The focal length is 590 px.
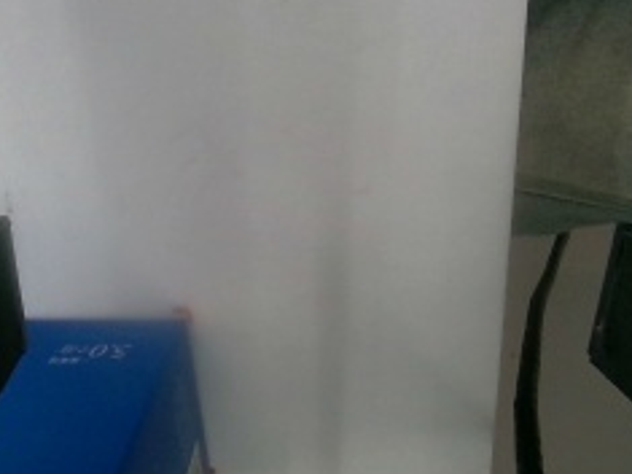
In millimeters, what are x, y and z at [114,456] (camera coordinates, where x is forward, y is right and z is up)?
(187, -66, -72)

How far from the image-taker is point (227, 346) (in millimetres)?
276

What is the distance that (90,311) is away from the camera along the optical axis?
0.271 meters

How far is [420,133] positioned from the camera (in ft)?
0.775

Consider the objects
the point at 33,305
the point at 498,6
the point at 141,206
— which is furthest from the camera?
the point at 33,305

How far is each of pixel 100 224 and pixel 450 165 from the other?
0.152 metres

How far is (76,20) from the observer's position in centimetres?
22.1

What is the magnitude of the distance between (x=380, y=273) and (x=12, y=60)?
180 mm

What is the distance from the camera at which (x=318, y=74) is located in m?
0.228

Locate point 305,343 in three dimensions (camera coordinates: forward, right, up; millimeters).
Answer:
(274, -6, -49)

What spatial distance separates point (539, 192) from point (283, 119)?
7.56 inches

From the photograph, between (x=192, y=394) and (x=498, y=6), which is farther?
(x=192, y=394)

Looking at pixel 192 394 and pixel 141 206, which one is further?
pixel 192 394

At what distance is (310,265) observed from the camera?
259 mm

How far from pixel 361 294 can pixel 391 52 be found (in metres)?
0.104

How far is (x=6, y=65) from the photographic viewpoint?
0.747ft

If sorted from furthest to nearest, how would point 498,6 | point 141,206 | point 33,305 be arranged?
point 33,305 > point 141,206 > point 498,6

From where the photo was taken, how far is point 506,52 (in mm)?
224

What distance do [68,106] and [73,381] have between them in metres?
0.113

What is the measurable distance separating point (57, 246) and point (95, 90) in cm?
7.6

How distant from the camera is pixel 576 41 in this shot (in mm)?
338

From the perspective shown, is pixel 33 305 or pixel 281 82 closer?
pixel 281 82

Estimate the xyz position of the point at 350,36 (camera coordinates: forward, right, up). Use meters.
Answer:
(0.222, 0.013, 0.076)
